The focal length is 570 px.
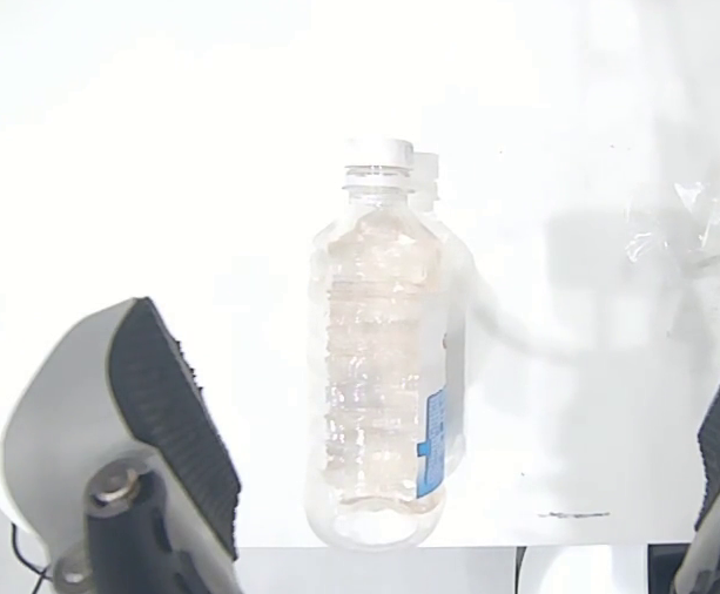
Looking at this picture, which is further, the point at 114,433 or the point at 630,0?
the point at 630,0

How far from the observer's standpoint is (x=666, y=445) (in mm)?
264

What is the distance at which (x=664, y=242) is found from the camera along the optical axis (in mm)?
250

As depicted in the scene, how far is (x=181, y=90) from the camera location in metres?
0.30

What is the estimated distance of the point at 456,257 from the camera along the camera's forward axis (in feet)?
0.92

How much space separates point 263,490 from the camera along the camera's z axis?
33.1cm

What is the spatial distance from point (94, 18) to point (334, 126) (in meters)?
0.14

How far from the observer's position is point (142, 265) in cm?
32.8

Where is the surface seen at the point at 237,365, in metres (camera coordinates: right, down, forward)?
(-0.067, 0.038, 0.322)

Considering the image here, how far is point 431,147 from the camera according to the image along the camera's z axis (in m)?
0.27

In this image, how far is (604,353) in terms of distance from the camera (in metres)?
0.27

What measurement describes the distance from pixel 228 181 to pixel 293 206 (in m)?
0.04

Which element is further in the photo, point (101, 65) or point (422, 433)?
point (101, 65)

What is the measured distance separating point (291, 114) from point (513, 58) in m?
0.11

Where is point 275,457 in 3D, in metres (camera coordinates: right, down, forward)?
(-0.047, 0.091, 0.325)

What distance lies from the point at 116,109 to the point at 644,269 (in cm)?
28.4

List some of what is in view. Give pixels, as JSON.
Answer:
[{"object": "clear water bottle", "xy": [384, 385]}]

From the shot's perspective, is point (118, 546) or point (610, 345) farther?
point (610, 345)
